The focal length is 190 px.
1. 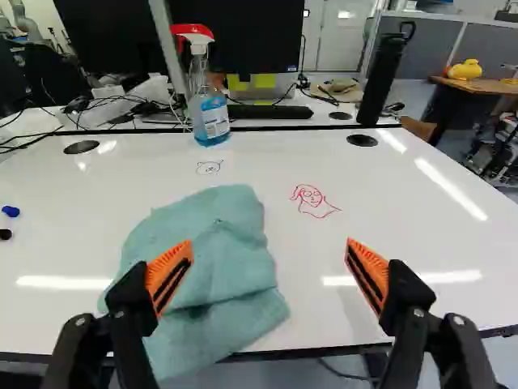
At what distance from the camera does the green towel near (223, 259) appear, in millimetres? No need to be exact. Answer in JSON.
{"value_mm": 236}

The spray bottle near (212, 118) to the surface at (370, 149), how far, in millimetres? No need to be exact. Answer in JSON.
{"value_mm": 445}

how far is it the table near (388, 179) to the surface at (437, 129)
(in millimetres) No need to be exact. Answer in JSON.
{"value_mm": 2359}

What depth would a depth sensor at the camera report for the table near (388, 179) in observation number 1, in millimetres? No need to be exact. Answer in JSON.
{"value_mm": 425}

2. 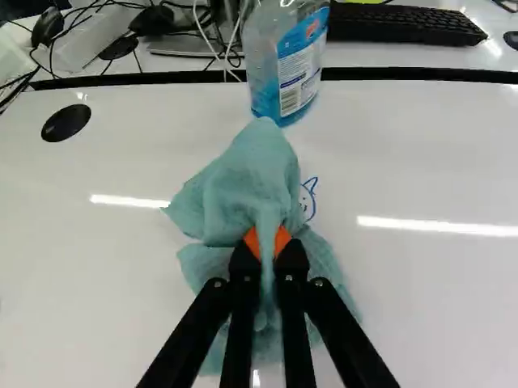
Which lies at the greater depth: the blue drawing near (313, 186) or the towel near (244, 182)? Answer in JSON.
{"value": "blue drawing"}

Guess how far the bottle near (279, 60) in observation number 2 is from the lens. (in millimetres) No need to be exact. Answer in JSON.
{"value_mm": 204}

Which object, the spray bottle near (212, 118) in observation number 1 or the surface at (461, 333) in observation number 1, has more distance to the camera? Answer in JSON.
{"value": "spray bottle near (212, 118) in observation number 1"}

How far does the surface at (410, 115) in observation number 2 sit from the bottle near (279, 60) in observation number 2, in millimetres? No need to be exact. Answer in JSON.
{"value_mm": 208}

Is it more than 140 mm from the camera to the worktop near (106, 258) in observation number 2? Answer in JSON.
{"value": true}

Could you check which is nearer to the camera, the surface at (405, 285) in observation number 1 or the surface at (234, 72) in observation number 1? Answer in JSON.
{"value": "surface at (405, 285) in observation number 1"}

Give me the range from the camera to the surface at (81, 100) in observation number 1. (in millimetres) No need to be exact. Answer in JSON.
{"value_mm": 676}

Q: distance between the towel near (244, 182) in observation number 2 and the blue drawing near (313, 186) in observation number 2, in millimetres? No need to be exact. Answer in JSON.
{"value_mm": 117}

